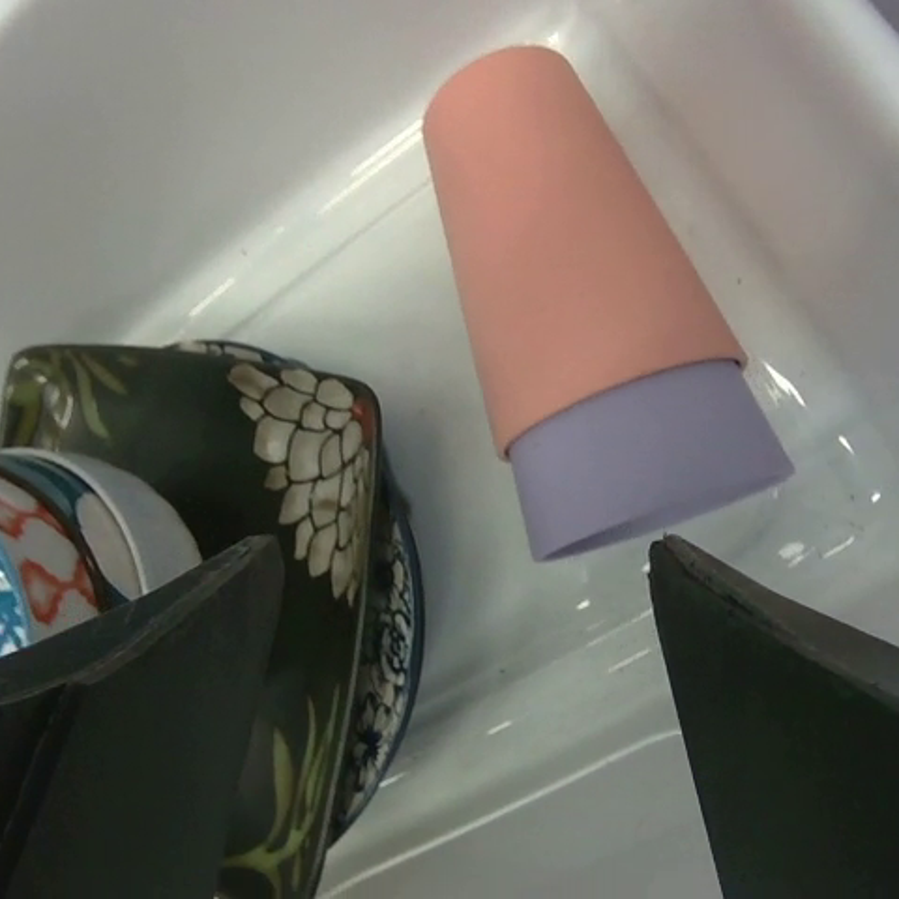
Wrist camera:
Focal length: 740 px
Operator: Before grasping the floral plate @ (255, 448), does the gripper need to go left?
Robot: yes
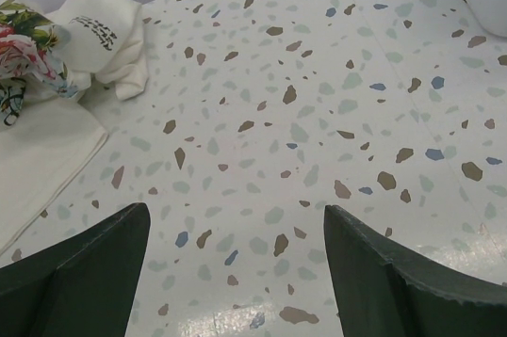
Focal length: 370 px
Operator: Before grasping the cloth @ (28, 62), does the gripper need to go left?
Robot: yes
